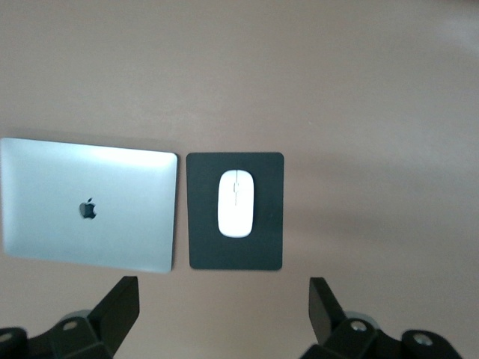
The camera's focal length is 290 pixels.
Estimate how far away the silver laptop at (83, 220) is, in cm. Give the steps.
Real span ≈ 20.8 cm
Edge pixels: (80, 262), (91, 146)
Span in pixels = sqrt((91 - 80)^2 + (262 - 146)^2) = 117 px
Distance from the camera = focal length * real span / span in pixels = 290 * 20.8 / 117 = 51.6 cm
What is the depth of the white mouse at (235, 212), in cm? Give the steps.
Real span ≈ 11.4 cm
Edge pixels: (234, 237), (237, 170)
Span in pixels = sqrt((237 - 234)^2 + (237 - 170)^2) = 67 px
Distance from the camera = focal length * real span / span in pixels = 290 * 11.4 / 67 = 49.3 cm
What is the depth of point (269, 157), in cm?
48.2
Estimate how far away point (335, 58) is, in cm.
45.7
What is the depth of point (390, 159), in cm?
47.7
